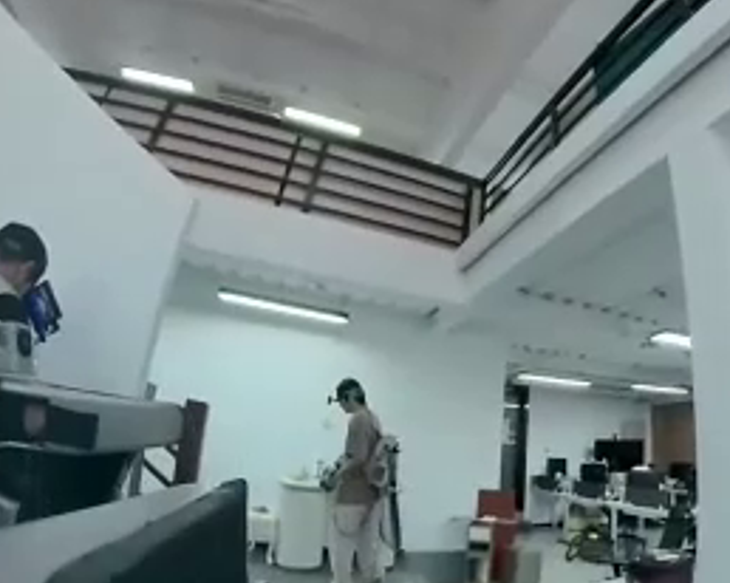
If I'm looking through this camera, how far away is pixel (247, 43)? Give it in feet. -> Around 19.5 feet.
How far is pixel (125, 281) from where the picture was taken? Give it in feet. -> 5.3 feet, roughly.
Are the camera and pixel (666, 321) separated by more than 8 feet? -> Yes.
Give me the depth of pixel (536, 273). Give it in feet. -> 8.7 feet.
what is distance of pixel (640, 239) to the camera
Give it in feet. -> I'd estimate 7.8 feet.
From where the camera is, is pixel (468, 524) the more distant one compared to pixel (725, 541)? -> Yes.
